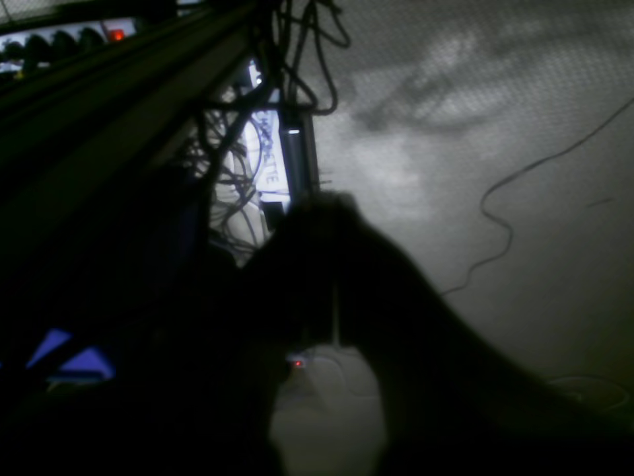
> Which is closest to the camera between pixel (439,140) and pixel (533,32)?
Pixel (533,32).
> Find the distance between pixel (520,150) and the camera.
Approx. 49.5 cm.
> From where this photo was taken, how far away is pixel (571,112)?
Approx. 46.1 cm.
